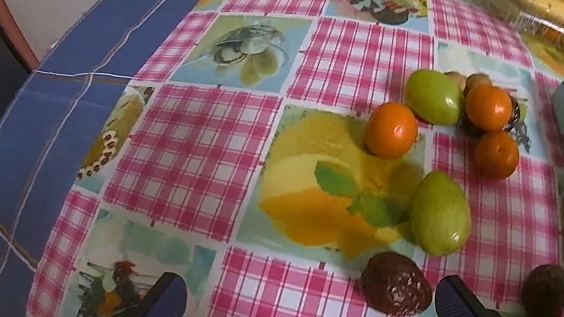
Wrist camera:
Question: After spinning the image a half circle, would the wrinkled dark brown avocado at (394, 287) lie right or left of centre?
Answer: left

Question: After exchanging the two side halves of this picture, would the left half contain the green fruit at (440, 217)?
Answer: yes

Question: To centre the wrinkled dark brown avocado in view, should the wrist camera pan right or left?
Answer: right

